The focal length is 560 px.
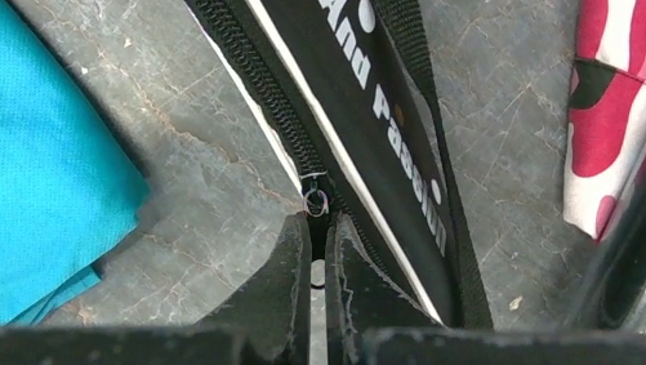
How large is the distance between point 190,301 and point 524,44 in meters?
0.226

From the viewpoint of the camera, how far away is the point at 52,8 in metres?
0.249

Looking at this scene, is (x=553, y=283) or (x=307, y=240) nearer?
(x=307, y=240)

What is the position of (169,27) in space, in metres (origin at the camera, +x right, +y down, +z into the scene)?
(-0.072, -0.073, 0.259)

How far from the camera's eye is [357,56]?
0.505 ft

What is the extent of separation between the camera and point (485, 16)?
0.918 ft

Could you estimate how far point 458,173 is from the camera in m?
0.308

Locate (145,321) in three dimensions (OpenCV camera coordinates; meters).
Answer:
(-0.098, 0.077, 0.310)

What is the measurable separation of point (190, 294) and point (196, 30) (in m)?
0.142

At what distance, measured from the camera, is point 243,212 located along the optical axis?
11.68 inches

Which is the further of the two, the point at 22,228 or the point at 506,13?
the point at 506,13

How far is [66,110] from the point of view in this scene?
250 millimetres

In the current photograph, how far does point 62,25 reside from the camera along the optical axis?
0.252m

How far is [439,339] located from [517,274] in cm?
32.7

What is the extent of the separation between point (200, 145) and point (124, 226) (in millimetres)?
54

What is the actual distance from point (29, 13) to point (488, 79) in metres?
0.225

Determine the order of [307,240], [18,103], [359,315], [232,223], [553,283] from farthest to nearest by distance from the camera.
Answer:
[553,283] → [232,223] → [18,103] → [307,240] → [359,315]

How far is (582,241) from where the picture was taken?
33.8 cm

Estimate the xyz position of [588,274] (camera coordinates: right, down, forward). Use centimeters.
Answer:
(14.2, 4.9, 29.8)

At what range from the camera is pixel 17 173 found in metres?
0.248

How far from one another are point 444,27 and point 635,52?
96 millimetres

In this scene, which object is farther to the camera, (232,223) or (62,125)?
(232,223)

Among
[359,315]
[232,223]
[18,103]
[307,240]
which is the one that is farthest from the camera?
[232,223]
